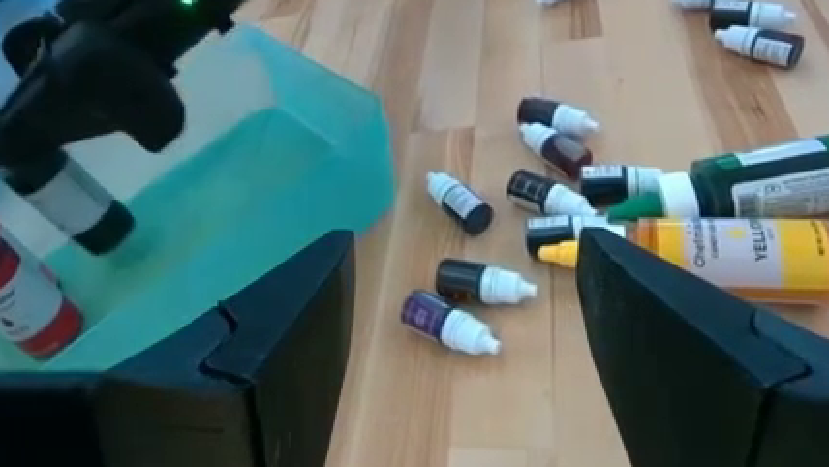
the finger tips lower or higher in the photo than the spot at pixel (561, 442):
higher
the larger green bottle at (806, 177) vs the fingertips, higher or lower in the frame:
higher
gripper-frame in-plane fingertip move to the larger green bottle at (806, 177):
6 inches right / 2 inches down
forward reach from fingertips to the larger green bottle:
6 inches
